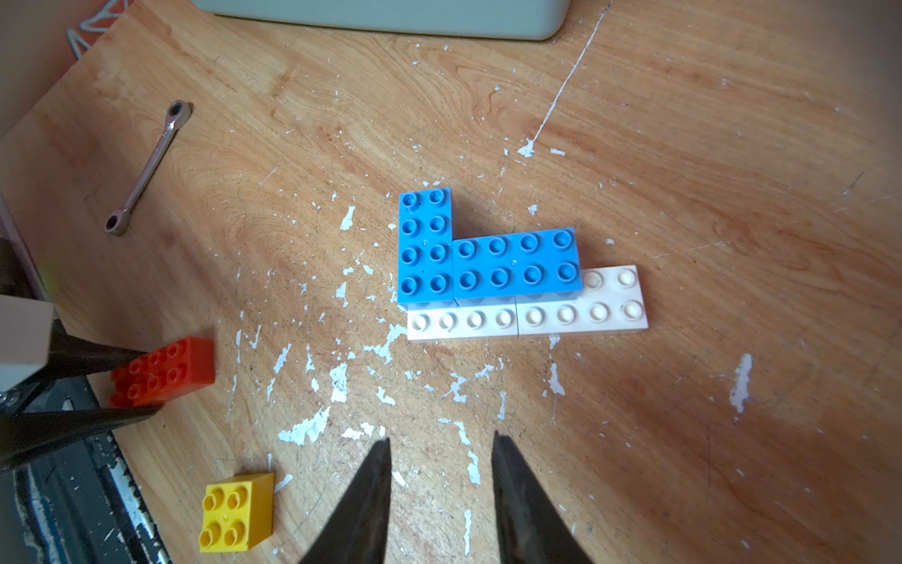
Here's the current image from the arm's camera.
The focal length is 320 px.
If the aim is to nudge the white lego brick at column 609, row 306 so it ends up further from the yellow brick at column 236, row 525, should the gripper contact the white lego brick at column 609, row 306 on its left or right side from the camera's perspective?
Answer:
left
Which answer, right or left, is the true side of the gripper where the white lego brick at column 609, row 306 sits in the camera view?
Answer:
right
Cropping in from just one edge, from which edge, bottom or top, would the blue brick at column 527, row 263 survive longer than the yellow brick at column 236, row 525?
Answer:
bottom
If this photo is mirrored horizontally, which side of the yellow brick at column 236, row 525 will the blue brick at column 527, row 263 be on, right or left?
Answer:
left
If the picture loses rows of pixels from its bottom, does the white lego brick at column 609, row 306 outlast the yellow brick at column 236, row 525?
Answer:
yes
